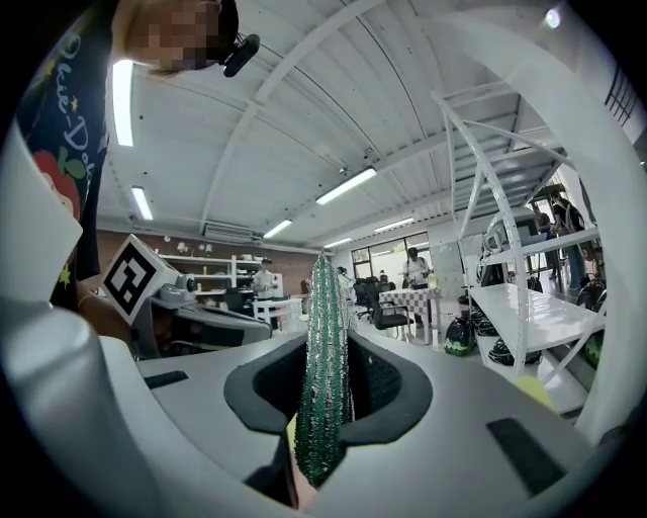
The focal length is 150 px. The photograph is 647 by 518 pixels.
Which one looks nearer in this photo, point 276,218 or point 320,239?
point 276,218

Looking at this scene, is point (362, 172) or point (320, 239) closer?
point (362, 172)

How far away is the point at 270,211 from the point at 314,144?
7.141ft

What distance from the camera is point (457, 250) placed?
159.50 inches

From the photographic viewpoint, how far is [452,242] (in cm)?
415.9

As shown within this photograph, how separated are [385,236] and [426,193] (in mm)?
2041

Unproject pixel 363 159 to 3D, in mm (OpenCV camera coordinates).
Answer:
(531, -1649, 2266)

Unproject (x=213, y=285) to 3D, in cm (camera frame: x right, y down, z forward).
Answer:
(-320.8, 76.5, 350.6)

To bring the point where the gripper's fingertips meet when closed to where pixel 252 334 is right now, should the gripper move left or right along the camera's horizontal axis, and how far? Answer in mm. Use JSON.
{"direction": "left", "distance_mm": 78}

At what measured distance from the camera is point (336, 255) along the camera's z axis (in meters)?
5.395

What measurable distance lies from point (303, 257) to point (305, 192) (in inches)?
123.51

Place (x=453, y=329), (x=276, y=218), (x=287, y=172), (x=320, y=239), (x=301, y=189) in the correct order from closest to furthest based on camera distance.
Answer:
(x=453, y=329) → (x=287, y=172) → (x=301, y=189) → (x=276, y=218) → (x=320, y=239)

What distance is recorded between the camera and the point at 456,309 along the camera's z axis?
9.848 ft

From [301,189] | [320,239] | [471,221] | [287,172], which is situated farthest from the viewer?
[320,239]

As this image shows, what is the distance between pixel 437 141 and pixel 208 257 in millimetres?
5410

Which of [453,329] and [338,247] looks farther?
[338,247]

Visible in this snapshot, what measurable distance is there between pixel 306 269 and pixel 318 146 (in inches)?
182.12

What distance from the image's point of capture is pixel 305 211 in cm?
347.3

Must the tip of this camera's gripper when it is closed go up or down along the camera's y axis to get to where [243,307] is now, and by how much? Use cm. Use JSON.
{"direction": "down", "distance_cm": 123.8}

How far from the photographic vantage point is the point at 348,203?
369.3 cm

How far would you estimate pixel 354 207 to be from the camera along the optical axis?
392.9cm

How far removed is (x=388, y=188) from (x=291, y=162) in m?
2.161

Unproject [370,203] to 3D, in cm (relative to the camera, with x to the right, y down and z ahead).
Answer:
(100.9, -140.2, 377.2)

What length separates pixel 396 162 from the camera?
206.7 cm

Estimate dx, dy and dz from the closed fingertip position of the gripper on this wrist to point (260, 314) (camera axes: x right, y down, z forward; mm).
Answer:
(-1296, 977, 2431)

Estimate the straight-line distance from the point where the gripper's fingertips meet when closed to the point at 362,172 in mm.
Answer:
2441

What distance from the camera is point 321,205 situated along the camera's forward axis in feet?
12.074
